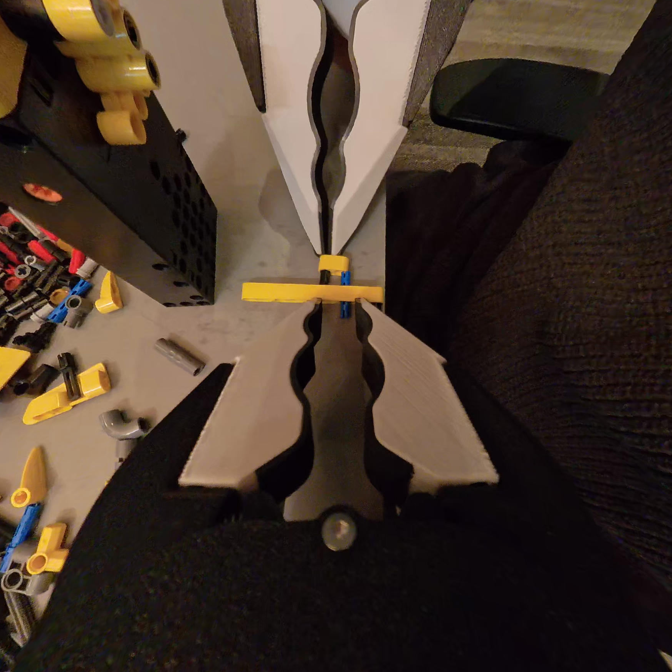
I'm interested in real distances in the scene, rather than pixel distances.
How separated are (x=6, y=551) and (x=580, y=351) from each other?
0.841 feet

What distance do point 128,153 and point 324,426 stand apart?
124 millimetres

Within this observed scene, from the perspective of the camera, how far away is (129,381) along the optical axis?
5.89 inches

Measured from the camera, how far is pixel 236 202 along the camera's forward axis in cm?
17.3

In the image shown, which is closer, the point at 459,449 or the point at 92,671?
the point at 92,671

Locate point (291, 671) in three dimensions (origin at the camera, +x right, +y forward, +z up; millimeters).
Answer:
(-5, 39, -41)

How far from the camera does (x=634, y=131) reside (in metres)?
0.12

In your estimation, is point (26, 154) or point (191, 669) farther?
point (26, 154)

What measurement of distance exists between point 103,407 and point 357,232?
0.15 metres

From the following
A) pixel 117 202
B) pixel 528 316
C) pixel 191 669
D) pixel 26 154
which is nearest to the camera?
pixel 191 669

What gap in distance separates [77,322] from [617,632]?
0.670 ft

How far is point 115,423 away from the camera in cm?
13.9

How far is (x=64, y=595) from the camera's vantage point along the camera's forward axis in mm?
49

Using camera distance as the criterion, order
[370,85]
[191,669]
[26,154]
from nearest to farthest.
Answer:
[191,669], [26,154], [370,85]

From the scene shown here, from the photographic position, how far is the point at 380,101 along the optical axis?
4.75 inches

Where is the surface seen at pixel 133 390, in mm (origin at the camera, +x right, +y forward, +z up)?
(-95, 149, -25)

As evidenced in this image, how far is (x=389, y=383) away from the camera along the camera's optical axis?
3.44 inches

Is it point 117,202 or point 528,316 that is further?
point 528,316

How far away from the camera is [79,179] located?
0.07 metres

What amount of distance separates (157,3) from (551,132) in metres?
0.34

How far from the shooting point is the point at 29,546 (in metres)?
0.13

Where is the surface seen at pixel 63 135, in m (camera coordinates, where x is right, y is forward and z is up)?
(-0.059, 0.068, 0.044)

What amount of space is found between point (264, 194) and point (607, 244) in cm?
16.9
